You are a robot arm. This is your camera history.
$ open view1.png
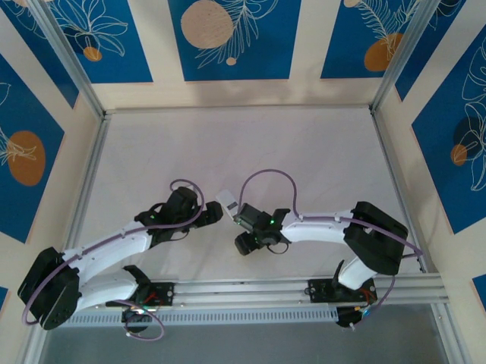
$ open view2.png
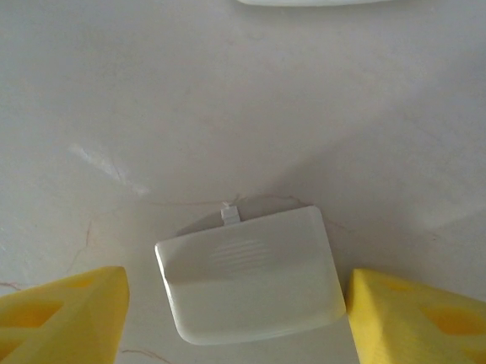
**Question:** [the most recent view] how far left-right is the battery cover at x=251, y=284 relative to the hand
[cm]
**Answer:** 0.4 centimetres right

